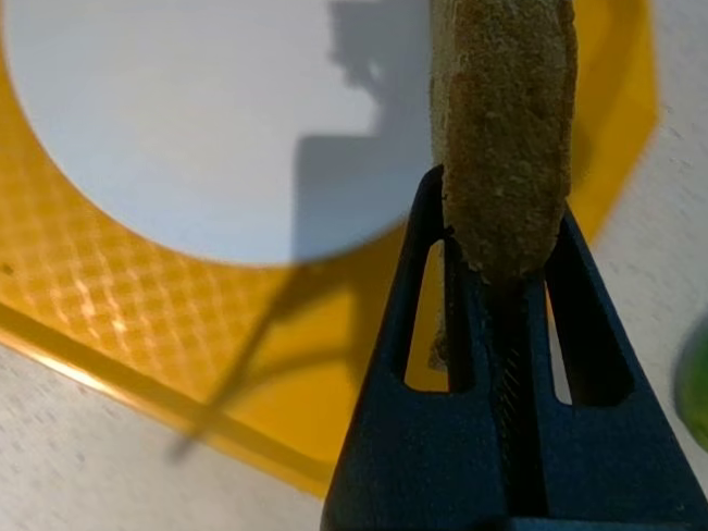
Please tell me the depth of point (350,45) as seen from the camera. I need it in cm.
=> 30.5 cm
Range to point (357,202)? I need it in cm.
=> 31.3 cm
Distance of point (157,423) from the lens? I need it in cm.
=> 33.0 cm
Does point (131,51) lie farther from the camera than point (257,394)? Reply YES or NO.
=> NO
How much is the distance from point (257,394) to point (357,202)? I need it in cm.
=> 10.1 cm
